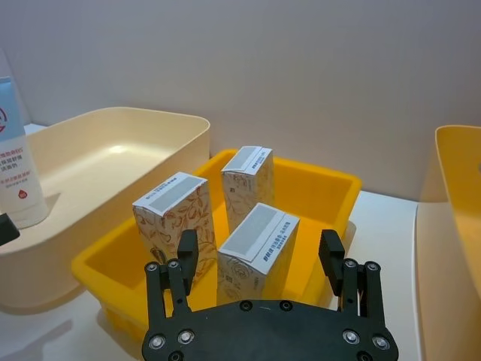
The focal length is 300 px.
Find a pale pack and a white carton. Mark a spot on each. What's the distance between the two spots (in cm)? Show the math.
Pale pack: pixel (176, 207), depth ≈ 23.7 cm
White carton: pixel (254, 256), depth ≈ 18.4 cm
Difference across the image ≈ 6.5 cm
Depth difference = 23.7 - 18.4 = 5.3 cm
Total distance = sqrt(difference across the image^2 + depth difference^2) = sqrt(6.5^2 + 5.3^2) = 8.4 cm
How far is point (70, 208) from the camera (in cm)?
41.2
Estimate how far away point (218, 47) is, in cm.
42.6
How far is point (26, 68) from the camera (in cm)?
63.4
